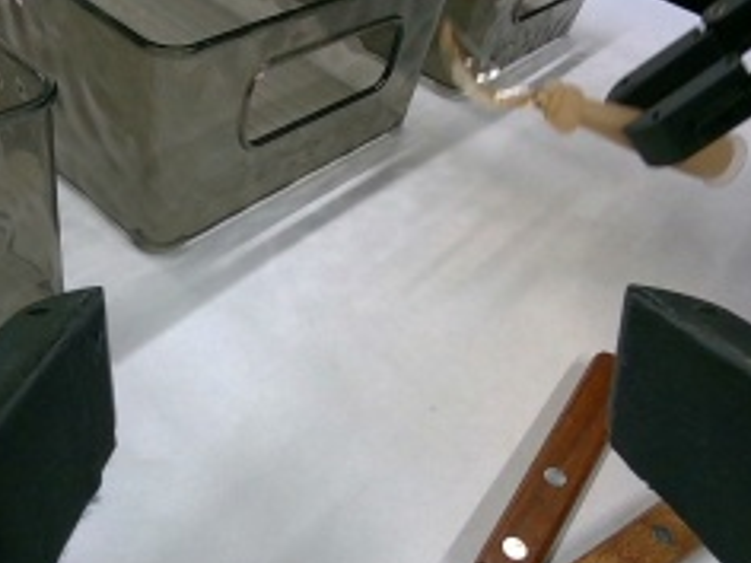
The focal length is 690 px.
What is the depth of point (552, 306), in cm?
25.3
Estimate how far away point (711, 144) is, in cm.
23.9
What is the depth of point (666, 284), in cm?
27.6
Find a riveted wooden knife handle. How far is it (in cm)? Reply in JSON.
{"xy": [520, 542], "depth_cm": 17.0}
